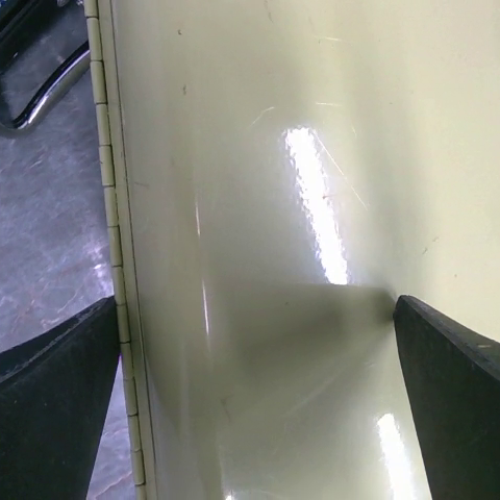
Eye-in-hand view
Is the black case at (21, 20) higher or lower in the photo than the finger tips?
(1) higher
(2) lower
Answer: (1)
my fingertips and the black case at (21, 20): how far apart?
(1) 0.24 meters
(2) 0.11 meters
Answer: (1)
